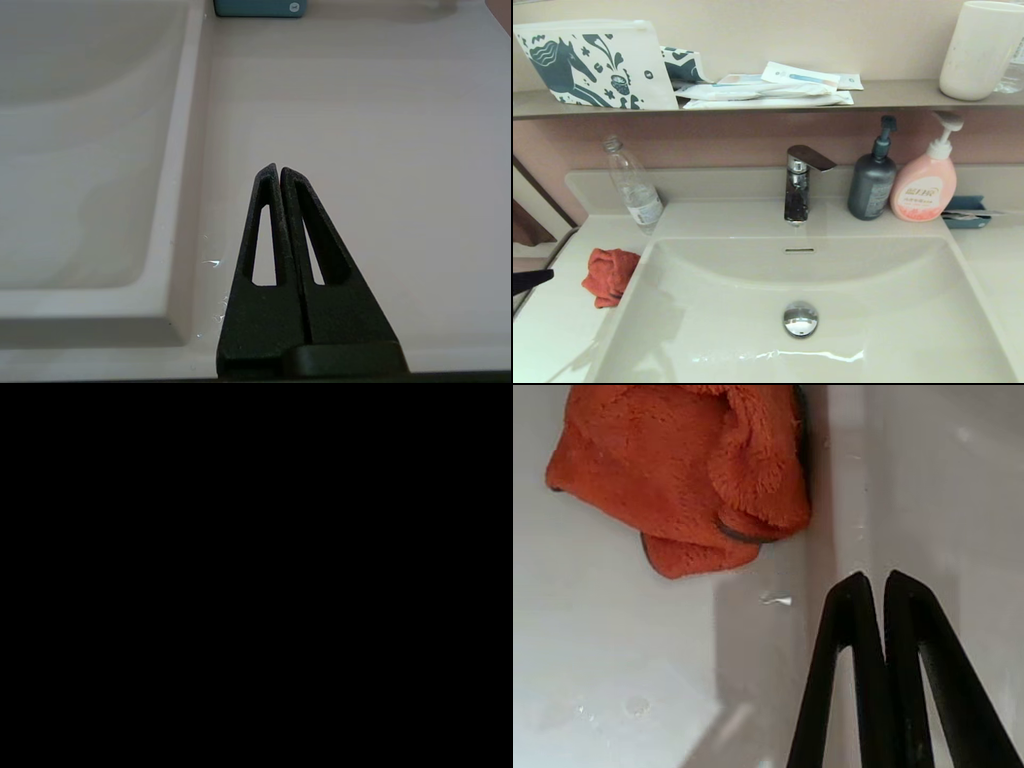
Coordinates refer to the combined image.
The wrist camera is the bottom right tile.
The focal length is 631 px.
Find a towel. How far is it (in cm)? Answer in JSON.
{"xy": [683, 447], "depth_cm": 27.8}
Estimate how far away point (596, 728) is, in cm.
29.2
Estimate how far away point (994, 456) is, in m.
0.377
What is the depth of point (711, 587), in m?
0.309
